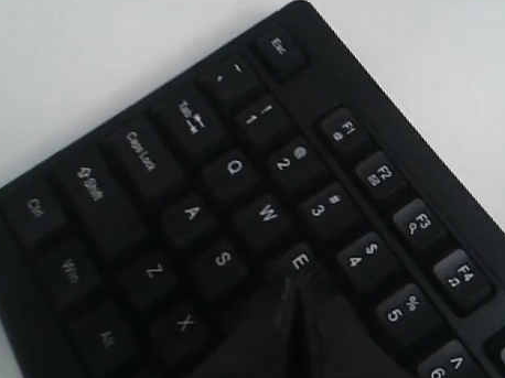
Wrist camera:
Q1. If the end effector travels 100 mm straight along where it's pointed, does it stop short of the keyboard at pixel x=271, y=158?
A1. No

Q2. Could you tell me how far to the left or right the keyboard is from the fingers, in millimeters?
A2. That's 6 mm left.

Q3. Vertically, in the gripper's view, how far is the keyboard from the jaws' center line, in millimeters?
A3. Go 24 mm up.

